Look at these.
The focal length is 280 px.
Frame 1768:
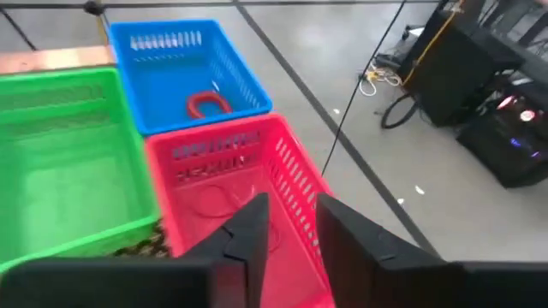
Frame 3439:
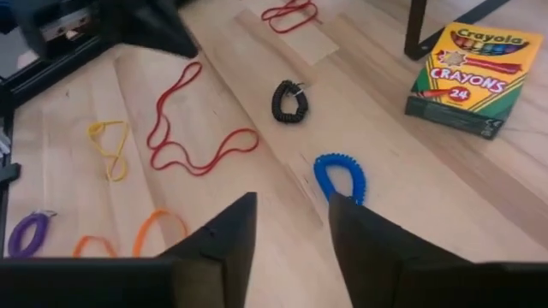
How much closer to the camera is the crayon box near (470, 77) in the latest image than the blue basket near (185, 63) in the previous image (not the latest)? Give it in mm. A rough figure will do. 96
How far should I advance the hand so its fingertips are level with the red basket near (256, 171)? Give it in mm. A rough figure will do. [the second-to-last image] 140
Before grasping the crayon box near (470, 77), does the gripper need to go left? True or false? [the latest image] False
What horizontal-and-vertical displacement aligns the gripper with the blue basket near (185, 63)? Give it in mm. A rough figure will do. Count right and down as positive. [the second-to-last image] -112, -44
